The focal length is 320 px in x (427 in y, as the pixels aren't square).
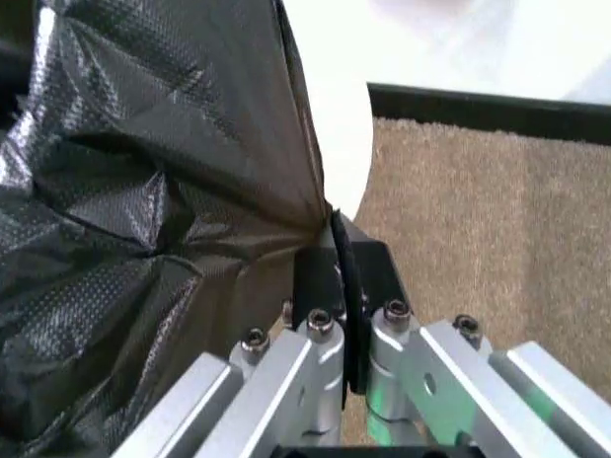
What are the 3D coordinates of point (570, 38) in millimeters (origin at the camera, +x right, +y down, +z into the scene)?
(321, -173, 389)

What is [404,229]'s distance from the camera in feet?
1.58

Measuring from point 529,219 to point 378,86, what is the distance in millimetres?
267

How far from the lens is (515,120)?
48.3cm

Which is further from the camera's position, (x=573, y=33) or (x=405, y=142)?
(x=405, y=142)

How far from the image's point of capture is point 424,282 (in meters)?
0.45

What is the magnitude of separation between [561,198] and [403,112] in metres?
0.24

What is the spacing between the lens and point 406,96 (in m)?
0.52

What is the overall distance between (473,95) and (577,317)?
0.26 m

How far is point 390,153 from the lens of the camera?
0.53 m

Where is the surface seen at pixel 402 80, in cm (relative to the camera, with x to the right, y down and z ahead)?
(15.1, -17.5, 50.2)

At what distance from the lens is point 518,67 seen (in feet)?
1.41

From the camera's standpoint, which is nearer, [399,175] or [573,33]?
[573,33]

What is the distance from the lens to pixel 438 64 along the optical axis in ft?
1.52

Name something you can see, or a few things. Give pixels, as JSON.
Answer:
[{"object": "cream-white trash bin", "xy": [349, 157]}]

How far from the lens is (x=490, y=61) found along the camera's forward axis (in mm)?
437

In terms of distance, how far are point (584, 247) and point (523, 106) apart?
0.17 m
